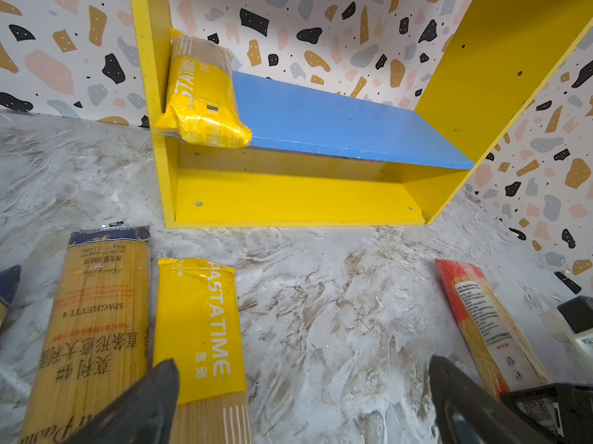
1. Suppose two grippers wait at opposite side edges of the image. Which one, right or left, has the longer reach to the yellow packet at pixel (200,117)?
right
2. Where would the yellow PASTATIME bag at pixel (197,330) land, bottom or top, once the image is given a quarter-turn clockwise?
top
